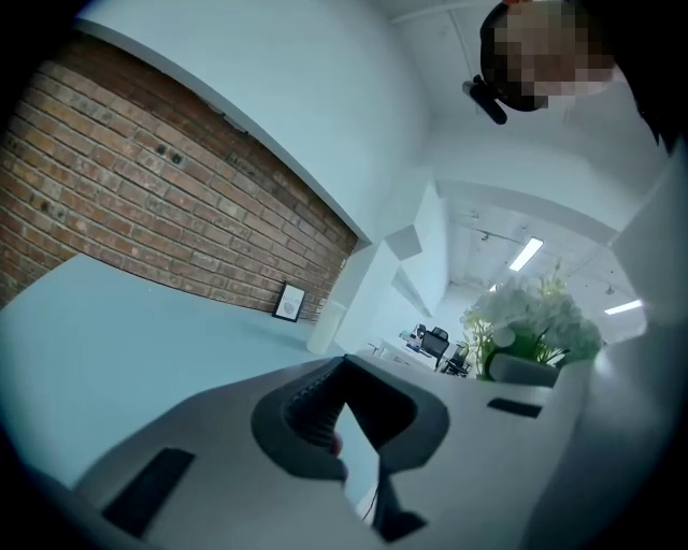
1. Estimate the distance that separates point [393, 163] and point [493, 264].
A) 4.07 metres
B) 6.57 metres
A
2. Estimate the distance that separates point [463, 283] and point [287, 301].
A) 3.78 metres
B) 5.52 metres
B
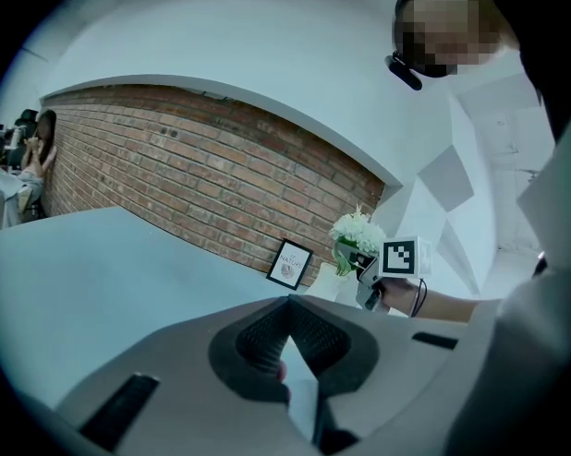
3. Estimate the distance that separates point [265, 169] and the flowers @ [357, 234].
A) 2.05 metres
B) 0.98 metres
C) 4.31 metres
D) 0.46 metres
D
4. Estimate the distance that separates point [270, 161] and the vase @ [331, 283].
A) 1.08 metres
B) 0.53 metres
B
